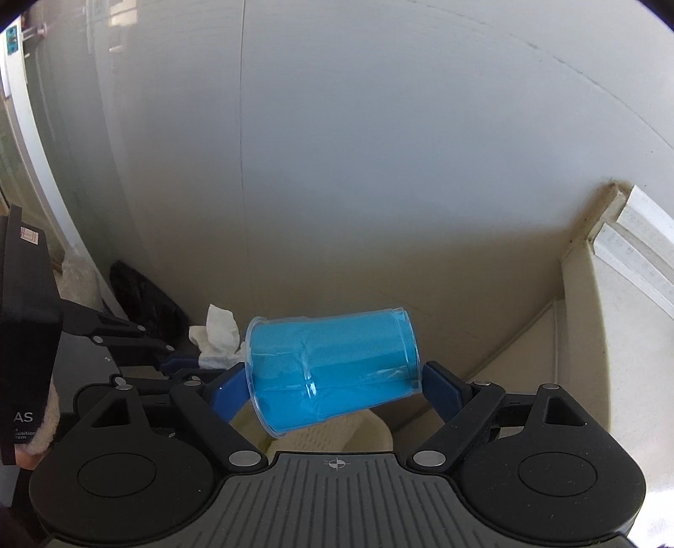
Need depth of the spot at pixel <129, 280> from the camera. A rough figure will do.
It's 673mm away.

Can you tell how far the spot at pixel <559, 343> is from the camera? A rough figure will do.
Its depth is about 220mm.

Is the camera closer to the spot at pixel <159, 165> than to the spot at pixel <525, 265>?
Nope

